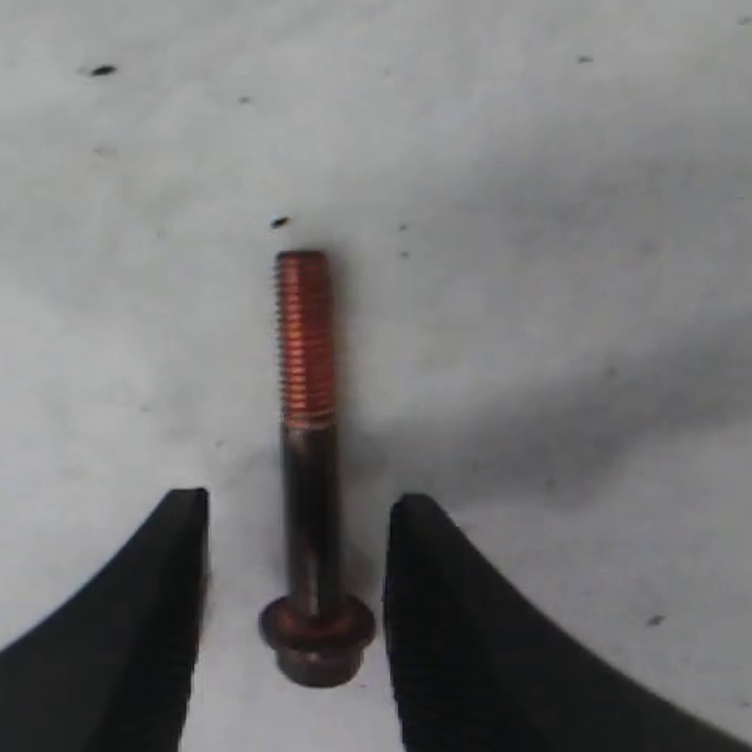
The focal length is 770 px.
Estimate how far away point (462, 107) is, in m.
0.128
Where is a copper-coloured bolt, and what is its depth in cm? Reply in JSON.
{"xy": [309, 455], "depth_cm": 13.5}
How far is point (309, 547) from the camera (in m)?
0.137
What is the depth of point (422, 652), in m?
0.098
